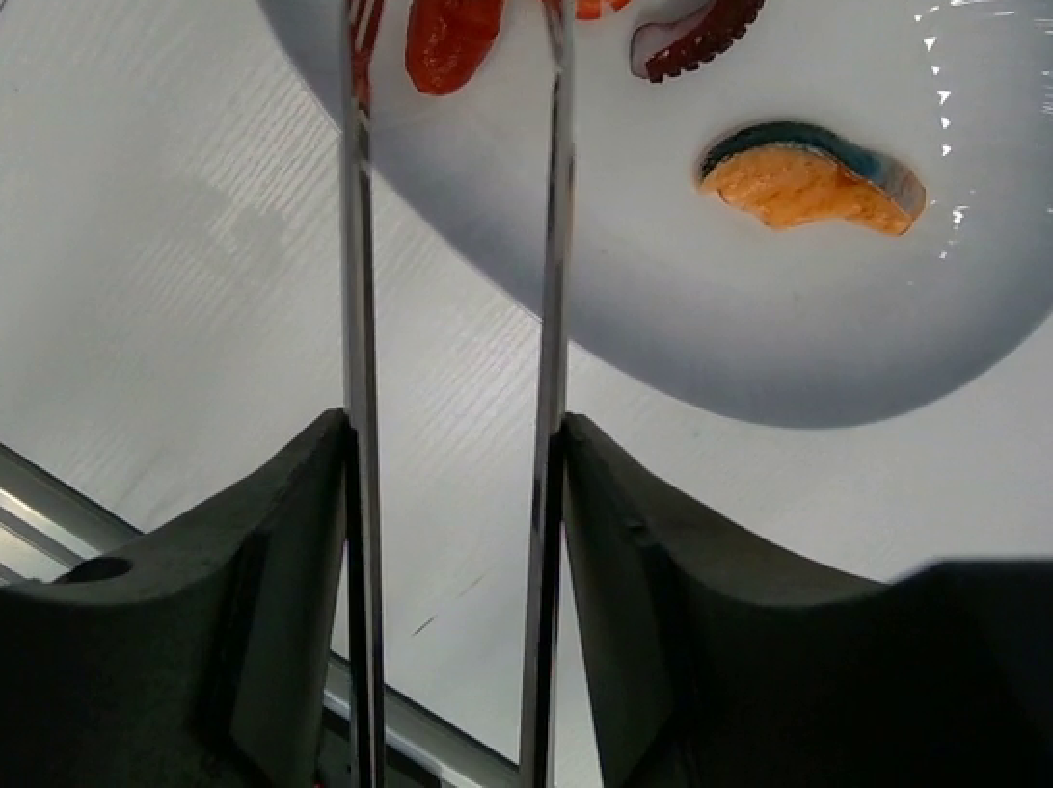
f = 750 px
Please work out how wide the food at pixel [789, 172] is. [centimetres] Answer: 3.2 cm.
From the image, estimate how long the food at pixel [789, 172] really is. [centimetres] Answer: 7.7 cm.
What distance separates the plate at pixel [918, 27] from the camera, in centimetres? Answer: 24.2 cm.
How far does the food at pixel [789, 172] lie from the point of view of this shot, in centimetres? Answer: 25.5 cm.
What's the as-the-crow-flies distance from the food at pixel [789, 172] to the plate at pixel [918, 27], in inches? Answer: 2.4 in.
